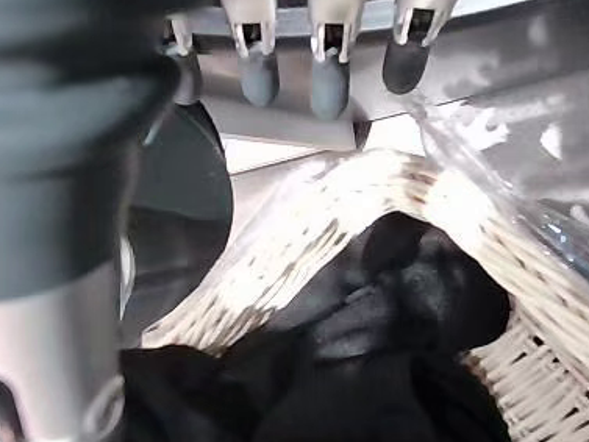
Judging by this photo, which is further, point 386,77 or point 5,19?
point 386,77

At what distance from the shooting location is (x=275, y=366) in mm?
239

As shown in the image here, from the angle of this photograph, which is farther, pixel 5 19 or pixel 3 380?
pixel 3 380

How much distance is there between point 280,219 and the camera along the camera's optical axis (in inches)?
9.68

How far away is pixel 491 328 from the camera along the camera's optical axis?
24.4cm

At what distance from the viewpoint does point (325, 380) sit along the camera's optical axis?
0.753ft

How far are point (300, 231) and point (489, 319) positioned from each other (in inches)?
3.92

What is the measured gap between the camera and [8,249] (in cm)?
5.6

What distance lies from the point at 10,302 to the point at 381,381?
193 mm

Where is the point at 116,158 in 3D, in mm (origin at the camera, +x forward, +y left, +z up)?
(57, 21, 7)

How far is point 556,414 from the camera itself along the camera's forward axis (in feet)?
0.762

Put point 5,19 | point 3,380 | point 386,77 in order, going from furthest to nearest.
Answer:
point 386,77 > point 3,380 > point 5,19

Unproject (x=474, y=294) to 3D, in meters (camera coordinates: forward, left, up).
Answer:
(0.242, -0.085, -0.035)

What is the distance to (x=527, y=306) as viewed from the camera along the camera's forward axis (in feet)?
0.764

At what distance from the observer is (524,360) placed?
9.65 inches

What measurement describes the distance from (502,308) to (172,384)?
162 mm

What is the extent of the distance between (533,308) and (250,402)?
0.135 meters

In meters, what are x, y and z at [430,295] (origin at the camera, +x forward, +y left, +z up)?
(0.237, -0.064, -0.035)

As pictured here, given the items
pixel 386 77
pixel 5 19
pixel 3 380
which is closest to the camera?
pixel 5 19

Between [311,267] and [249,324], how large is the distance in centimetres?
4.5

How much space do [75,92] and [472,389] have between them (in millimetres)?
234

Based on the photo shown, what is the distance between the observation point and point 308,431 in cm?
21.6
